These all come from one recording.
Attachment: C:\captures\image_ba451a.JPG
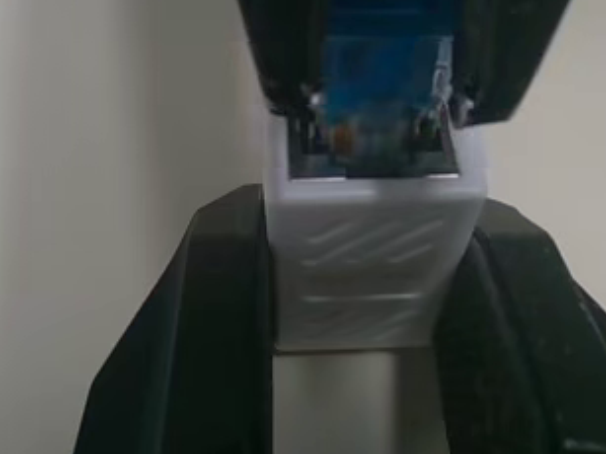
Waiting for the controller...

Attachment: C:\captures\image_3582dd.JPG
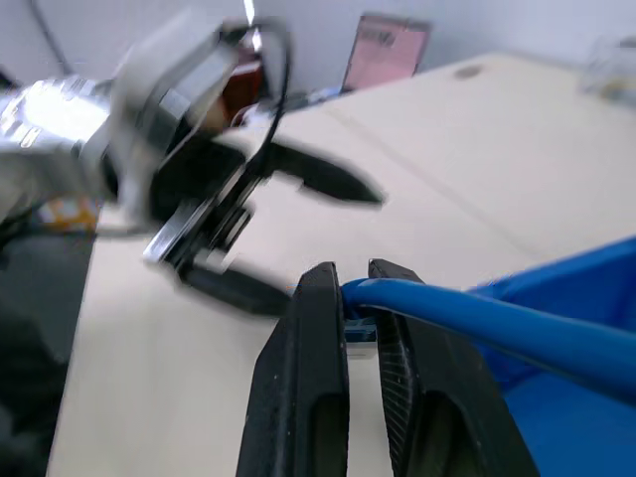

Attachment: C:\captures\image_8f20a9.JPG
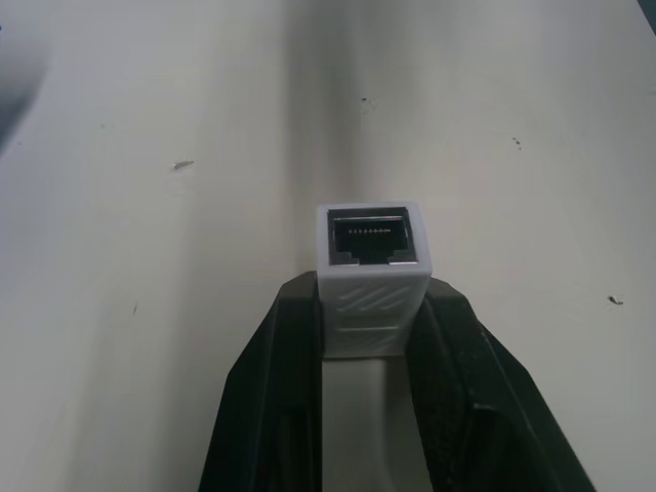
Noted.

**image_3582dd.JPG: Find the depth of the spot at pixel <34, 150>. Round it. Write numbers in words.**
Twenty centimetres.

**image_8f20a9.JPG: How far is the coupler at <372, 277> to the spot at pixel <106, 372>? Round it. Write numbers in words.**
Seven centimetres.

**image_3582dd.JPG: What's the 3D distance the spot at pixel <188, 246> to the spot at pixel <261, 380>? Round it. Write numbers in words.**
Thirteen centimetres.

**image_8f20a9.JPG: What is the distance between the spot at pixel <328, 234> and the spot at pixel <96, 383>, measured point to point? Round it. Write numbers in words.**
Seven centimetres.

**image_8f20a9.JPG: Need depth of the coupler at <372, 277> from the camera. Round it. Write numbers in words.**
Seven centimetres.

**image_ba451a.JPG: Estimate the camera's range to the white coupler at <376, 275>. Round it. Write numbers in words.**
Eight centimetres.

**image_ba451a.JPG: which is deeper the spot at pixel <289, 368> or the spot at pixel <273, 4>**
The spot at pixel <289, 368>.

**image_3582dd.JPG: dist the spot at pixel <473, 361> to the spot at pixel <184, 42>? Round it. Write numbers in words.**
Fourteen centimetres.

